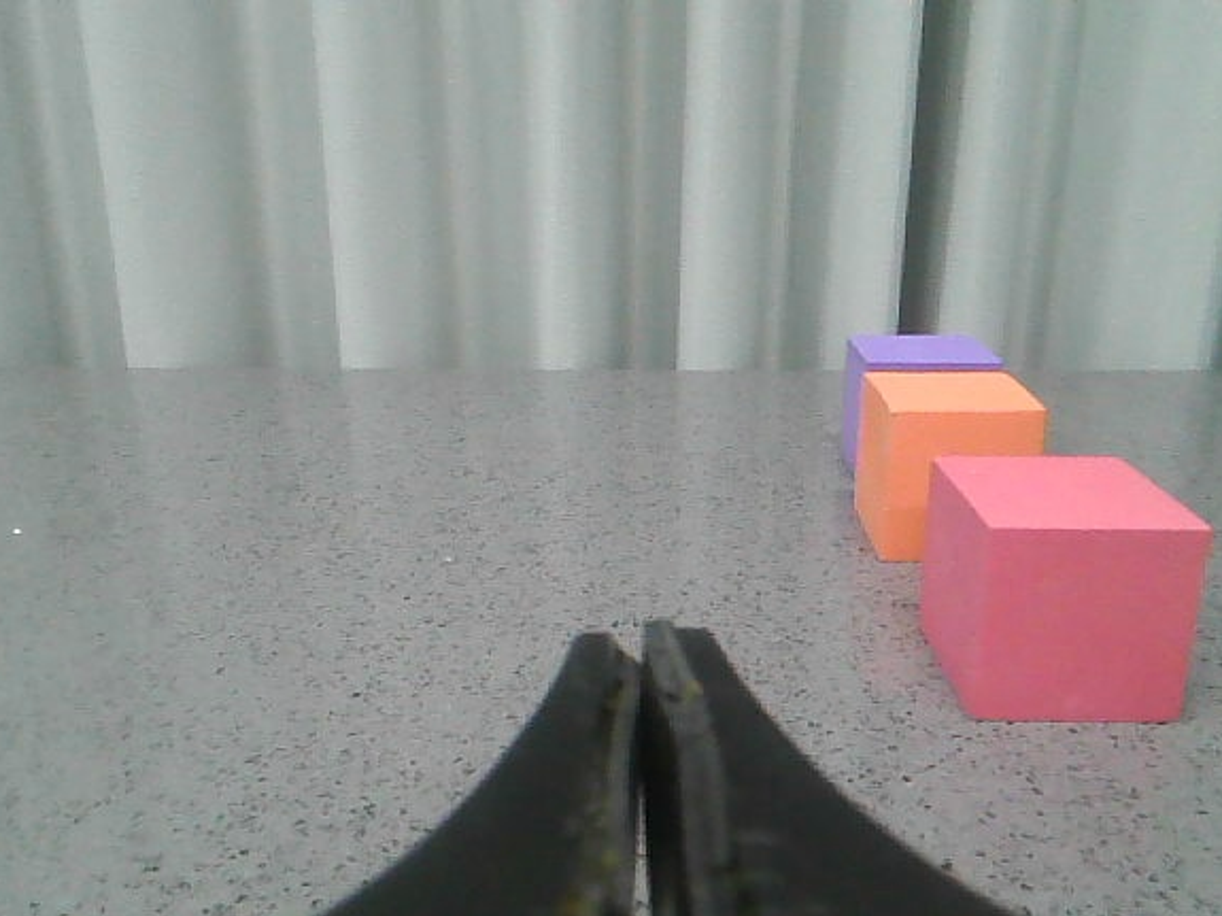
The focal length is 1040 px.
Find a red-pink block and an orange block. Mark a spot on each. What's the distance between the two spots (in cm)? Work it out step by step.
Red-pink block: pixel (1063, 562), depth ≈ 28.7 cm
Orange block: pixel (921, 415), depth ≈ 39.1 cm
Offset across the image ≈ 4.6 cm
Depth offset = 39.1 - 28.7 = 10.4 cm
Distance = sqrt(offset across the image^2 + depth offset^2) = sqrt(4.6^2 + 10.4^2) = 11.4 cm
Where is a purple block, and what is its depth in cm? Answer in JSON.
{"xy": [912, 351], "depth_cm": 49.2}
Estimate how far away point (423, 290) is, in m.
0.724
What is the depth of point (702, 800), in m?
0.083
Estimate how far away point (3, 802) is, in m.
0.270
